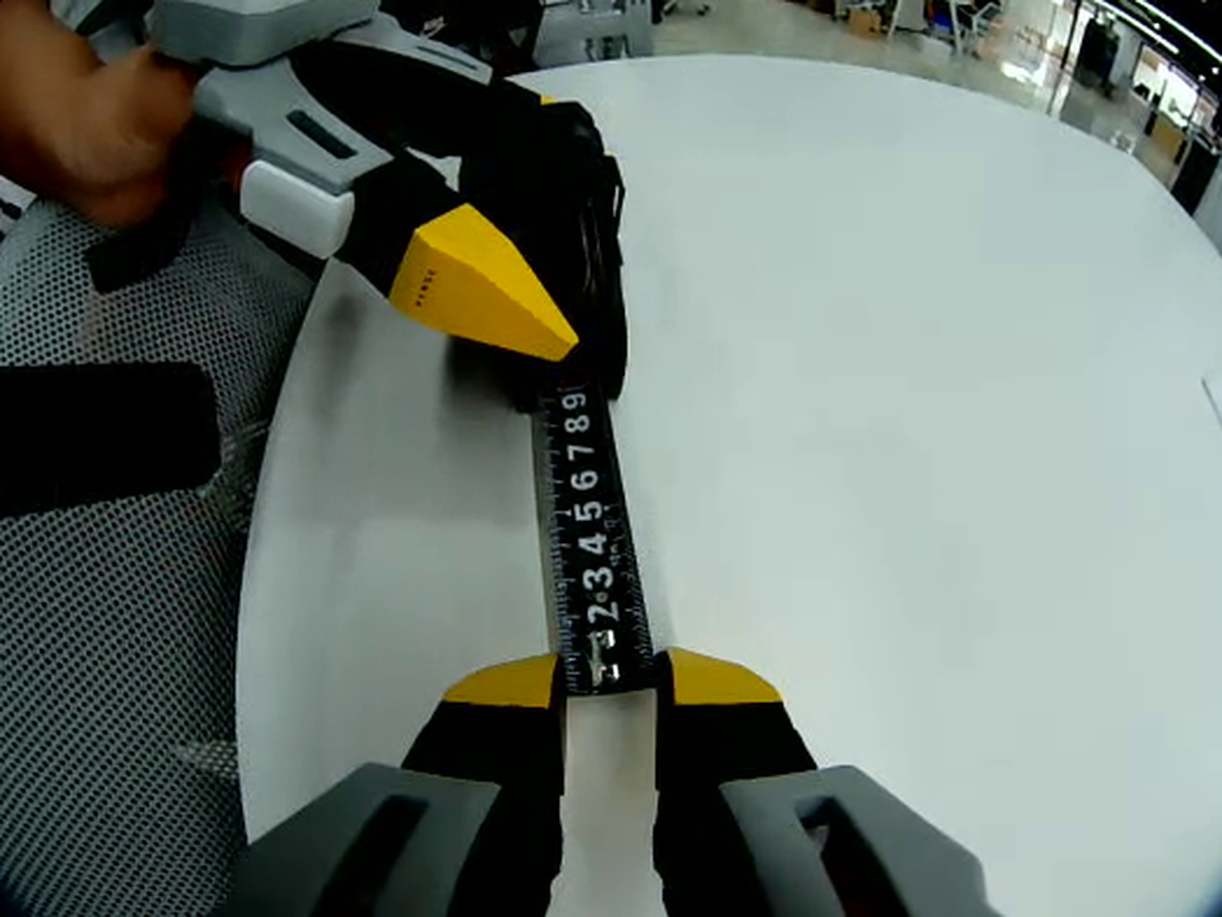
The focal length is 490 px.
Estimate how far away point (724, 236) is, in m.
0.217
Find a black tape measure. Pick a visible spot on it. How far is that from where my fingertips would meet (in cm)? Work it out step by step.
Where the fingertips would meet: at (626, 634), depth ~ 12.5 cm
Black tape measure: at (602, 642), depth ~ 11.1 cm
Forward = object depth - fingertip depth = 11.1 - 12.5 = -1.4 cm
Right of the fingertips ~ -0.6 cm
Down from the fingertips ~ -0.5 cm
Straight-line distance = sqrt(forward**2 + right**2 + down**2) = sqrt((-1.4)**2 + (-0.6)**2 + (-0.5)**2) = 1.6 cm
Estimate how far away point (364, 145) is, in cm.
11.0
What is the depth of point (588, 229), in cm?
14.1
